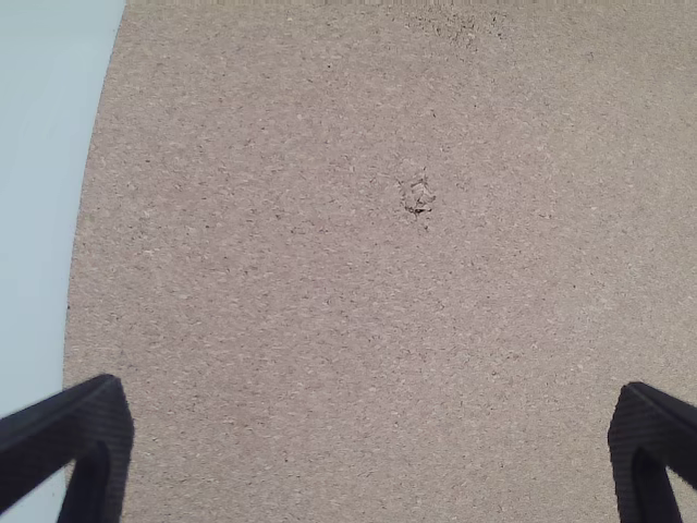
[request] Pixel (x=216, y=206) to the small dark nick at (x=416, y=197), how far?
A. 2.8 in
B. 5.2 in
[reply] A. 2.8 in
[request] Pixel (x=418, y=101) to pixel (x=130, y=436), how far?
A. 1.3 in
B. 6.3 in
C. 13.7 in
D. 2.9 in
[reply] B. 6.3 in
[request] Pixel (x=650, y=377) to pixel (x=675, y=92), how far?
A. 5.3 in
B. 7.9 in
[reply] A. 5.3 in
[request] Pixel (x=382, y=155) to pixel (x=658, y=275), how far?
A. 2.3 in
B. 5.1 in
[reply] B. 5.1 in
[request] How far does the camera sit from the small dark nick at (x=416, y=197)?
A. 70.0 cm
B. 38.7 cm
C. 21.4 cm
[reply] C. 21.4 cm
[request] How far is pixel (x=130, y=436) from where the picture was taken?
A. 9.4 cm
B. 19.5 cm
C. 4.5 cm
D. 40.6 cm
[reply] A. 9.4 cm
